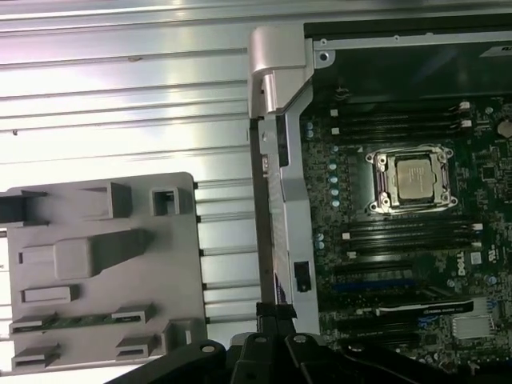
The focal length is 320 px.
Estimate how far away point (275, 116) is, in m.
0.23
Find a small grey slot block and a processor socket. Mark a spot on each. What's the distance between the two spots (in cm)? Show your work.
Small grey slot block: pixel (132, 348), depth ≈ 33.6 cm
Processor socket: pixel (411, 175), depth ≈ 35.4 cm
Offset across the image ≈ 35.9 cm
Depth offset = 35.4 - 33.6 = 1.8 cm
Straight-line distance = sqrt(offset across the image^2 + depth offset^2) = sqrt(35.9^2 + 1.8^2) = 35.9 cm
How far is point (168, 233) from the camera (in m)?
0.36
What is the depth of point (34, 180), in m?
0.37
